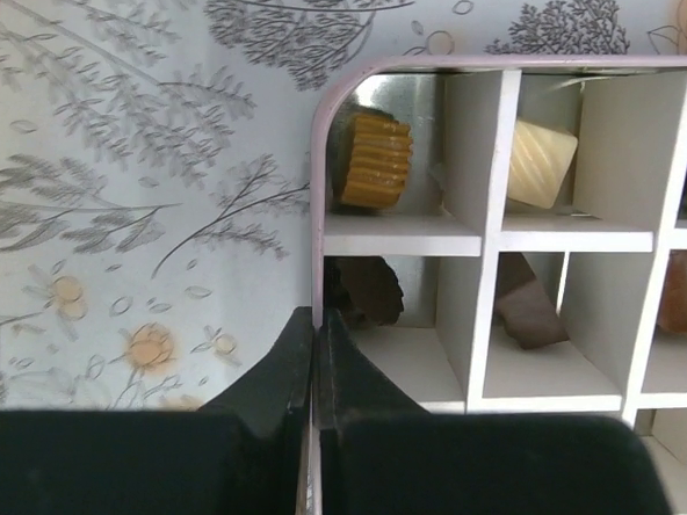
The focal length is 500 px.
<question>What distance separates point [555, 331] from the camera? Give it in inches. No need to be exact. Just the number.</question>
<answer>6</answer>
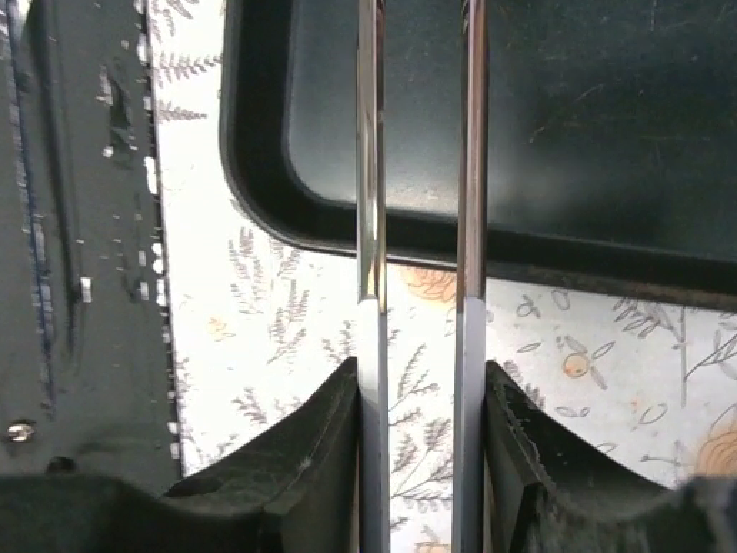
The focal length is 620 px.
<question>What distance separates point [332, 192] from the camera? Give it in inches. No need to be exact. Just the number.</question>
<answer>10</answer>
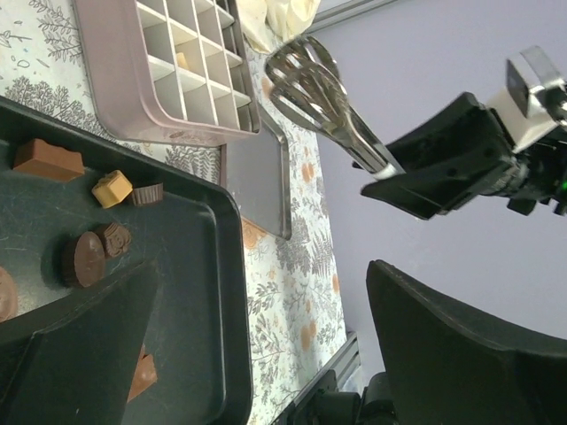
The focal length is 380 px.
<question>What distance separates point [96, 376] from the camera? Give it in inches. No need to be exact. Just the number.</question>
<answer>4</answer>
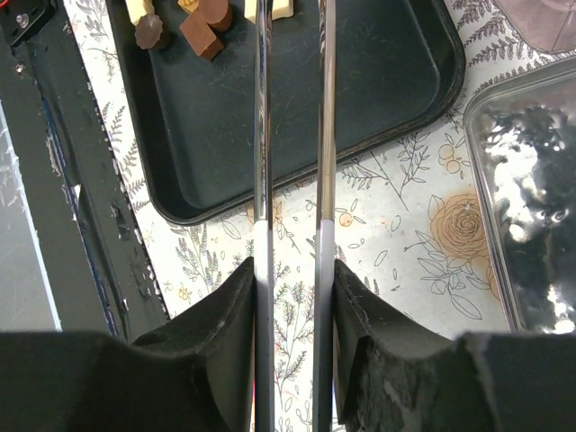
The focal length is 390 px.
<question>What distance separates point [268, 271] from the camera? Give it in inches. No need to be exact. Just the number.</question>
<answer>5</answer>
